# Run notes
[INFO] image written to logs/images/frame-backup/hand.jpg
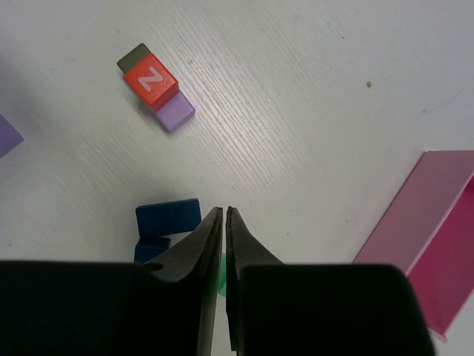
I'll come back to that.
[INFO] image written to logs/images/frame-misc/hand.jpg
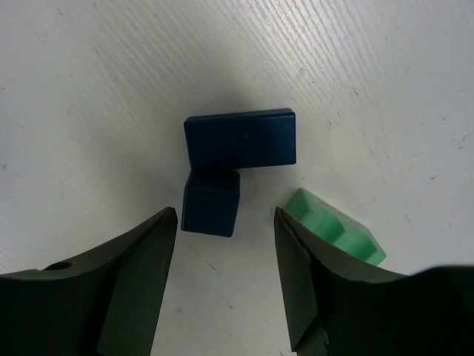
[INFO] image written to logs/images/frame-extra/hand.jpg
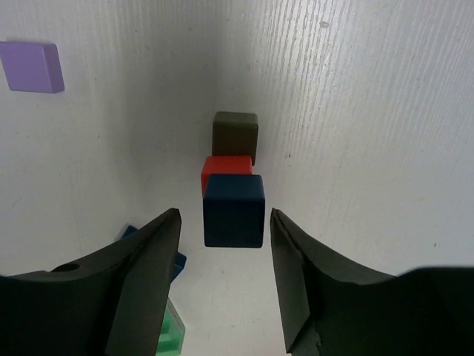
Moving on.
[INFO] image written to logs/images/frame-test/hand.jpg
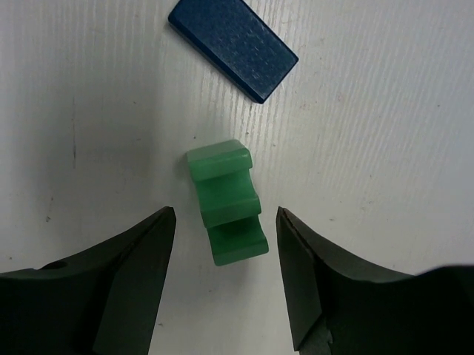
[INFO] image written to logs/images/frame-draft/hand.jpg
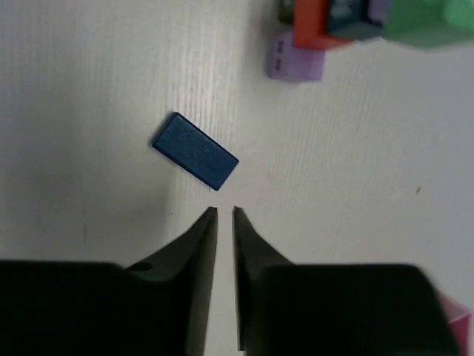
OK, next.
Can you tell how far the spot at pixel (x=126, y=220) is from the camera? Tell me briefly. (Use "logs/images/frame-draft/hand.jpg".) 21.8 cm, roughly.
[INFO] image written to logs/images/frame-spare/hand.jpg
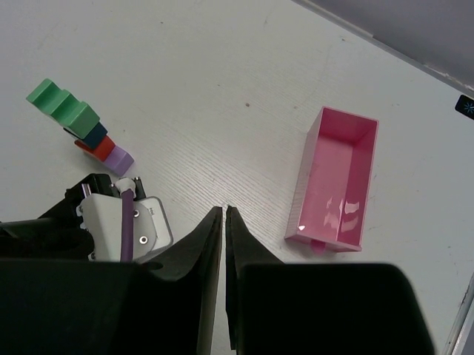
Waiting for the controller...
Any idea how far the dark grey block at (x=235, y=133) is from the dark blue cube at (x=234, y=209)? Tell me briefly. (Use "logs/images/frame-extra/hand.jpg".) Roughly 6.2 cm.
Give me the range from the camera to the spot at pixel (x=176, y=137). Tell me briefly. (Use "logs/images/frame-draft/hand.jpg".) The spot at pixel (x=176, y=137) sits about 20.2 cm away.
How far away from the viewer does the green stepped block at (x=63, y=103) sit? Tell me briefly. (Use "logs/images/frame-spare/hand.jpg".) About 28.9 cm from the camera.
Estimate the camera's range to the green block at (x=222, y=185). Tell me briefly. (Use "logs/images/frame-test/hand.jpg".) Estimated at 14.5 cm.
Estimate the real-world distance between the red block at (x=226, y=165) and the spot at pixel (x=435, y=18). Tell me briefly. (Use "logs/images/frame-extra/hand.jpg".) My estimate is 15.7 cm.
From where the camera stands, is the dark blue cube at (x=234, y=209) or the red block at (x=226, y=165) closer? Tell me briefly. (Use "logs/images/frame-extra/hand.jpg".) Going with the dark blue cube.
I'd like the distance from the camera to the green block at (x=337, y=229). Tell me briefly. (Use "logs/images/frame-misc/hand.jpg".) The camera is 16.9 cm from the green block at (x=337, y=229).
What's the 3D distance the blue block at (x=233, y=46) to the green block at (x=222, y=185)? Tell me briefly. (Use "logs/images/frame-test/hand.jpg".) They're about 6.7 cm apart.
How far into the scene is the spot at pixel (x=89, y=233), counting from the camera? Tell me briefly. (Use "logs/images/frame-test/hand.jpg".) Its depth is about 16.6 cm.
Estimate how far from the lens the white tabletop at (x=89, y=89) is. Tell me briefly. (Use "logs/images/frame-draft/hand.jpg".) Estimated at 19.0 cm.
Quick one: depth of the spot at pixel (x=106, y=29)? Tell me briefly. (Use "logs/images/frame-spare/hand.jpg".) It's 47.3 cm away.
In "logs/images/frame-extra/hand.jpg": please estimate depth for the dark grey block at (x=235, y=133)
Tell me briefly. I'd estimate 18.4 cm.
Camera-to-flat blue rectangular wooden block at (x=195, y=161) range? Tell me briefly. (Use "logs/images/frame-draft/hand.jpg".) Around 21.0 cm.
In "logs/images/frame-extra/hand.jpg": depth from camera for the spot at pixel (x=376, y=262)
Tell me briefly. The depth is 26.4 cm.
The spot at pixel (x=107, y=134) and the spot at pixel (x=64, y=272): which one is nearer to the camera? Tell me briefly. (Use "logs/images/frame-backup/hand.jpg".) The spot at pixel (x=64, y=272) is in front.
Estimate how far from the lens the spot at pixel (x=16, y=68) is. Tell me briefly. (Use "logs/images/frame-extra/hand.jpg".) It's about 18.6 cm away.
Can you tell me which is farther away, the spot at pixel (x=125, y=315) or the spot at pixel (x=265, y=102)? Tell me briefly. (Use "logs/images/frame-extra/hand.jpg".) the spot at pixel (x=265, y=102)
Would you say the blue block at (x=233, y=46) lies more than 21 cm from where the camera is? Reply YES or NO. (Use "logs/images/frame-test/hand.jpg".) NO
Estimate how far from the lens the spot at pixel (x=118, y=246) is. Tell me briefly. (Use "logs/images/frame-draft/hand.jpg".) The camera is 22.1 cm from the spot at pixel (x=118, y=246).
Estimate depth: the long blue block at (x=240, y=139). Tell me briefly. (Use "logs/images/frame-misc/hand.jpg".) 15.7 cm, roughly.
